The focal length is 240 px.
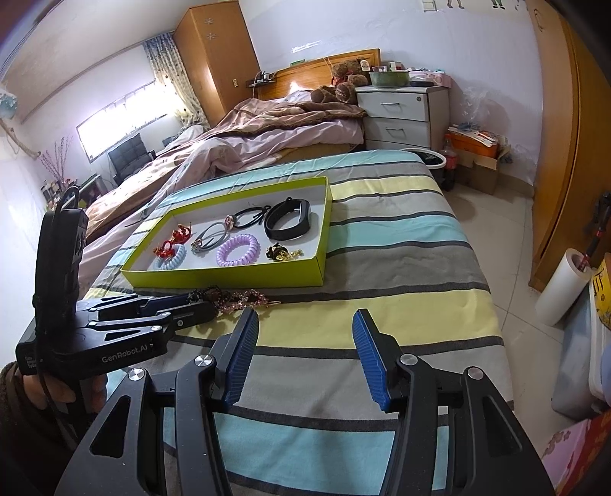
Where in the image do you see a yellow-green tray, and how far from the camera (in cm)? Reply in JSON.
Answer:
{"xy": [229, 277], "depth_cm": 21.0}

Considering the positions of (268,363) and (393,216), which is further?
(393,216)

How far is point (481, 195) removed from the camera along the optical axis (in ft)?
3.330

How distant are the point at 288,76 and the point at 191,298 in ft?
7.321

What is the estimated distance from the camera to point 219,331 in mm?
192

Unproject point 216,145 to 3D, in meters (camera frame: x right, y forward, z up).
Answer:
(-0.326, 0.770, 0.415)

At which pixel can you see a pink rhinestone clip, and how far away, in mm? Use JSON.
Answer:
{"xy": [244, 297], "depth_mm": 204}

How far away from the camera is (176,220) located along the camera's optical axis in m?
0.370

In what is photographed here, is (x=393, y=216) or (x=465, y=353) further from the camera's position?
(x=393, y=216)

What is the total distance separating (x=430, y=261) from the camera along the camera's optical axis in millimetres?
187

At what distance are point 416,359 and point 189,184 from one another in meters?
0.835

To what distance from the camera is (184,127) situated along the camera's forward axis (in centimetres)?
228.2

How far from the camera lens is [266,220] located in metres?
0.271

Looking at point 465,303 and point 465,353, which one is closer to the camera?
point 465,353

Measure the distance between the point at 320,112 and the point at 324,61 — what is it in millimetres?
828

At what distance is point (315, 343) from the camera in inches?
6.49

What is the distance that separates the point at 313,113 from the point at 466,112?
897 millimetres

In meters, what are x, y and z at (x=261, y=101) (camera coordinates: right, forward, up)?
(-0.389, 1.790, 1.414)

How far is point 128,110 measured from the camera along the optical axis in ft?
5.916
